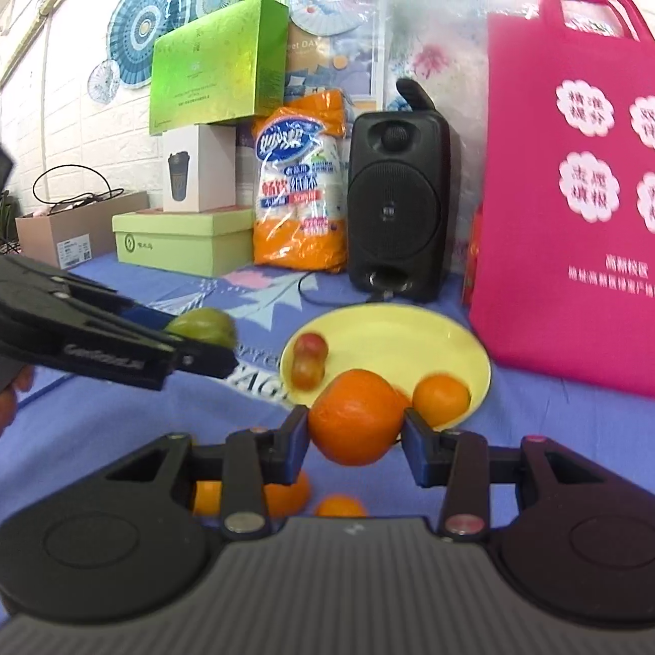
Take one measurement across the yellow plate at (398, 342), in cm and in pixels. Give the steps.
Actual size ≈ 18.9 cm
Edge pixels: (287, 343), (490, 378)
Apparent size = √((490 − 287)² + (378 − 343)²) = 206 px
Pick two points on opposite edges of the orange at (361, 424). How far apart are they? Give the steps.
Actual size ≈ 3.2 cm
Edge pixels: (325, 388), (387, 450)
Apparent size = √((387 − 325)² + (450 − 388)²) = 88 px
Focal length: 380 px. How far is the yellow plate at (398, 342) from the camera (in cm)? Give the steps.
Distance = focal length × actual size / apparent size = 380 × 18.9 / 206 = 34.9 cm
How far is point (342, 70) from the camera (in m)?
0.491
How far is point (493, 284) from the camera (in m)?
0.324
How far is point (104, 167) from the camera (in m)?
0.789
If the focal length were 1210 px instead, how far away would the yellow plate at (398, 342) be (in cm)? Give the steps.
Distance = focal length × actual size / apparent size = 1210 × 18.9 / 206 = 111.0 cm
